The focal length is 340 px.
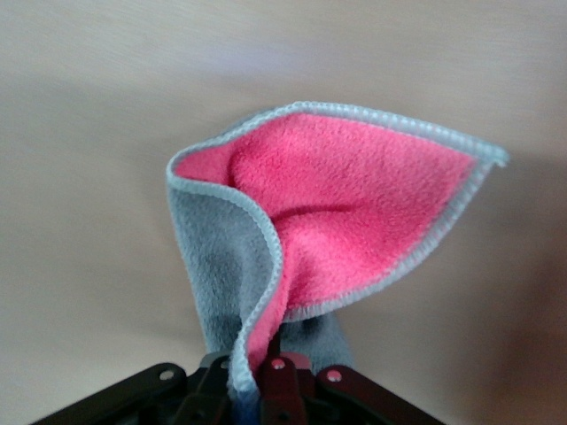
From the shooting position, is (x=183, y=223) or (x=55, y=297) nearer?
(x=183, y=223)

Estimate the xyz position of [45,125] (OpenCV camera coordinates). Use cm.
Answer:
(-10.4, -3.8, 14.7)

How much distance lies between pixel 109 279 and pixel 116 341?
0.123ft

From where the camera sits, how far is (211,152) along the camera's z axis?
137 millimetres

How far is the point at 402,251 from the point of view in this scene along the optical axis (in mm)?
147

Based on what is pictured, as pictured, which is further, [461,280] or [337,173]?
[461,280]

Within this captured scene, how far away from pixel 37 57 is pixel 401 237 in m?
0.167

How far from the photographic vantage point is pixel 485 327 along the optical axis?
0.556ft

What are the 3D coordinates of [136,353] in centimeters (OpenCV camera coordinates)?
(-8.0, 7.6, 18.4)

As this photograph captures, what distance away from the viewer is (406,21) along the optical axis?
0.422 feet

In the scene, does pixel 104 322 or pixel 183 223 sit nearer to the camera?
pixel 183 223

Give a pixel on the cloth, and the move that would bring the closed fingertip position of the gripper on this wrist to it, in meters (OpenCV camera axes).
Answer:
(355, 204), offset (0.039, -0.063, -0.023)

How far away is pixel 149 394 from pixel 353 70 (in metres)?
0.133

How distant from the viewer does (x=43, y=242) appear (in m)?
0.165

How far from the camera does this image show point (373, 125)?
0.438 ft

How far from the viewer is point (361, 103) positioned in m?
0.139

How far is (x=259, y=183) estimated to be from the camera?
13.8 centimetres

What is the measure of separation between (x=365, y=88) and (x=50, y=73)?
12.9cm
